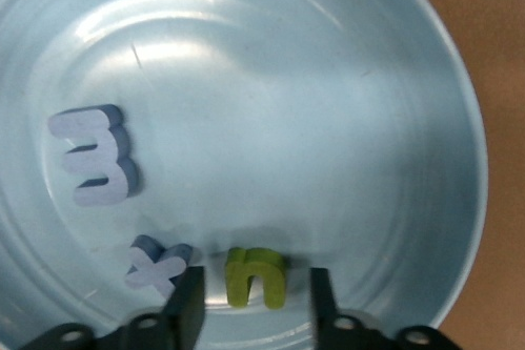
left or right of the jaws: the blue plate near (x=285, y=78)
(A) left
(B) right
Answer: B
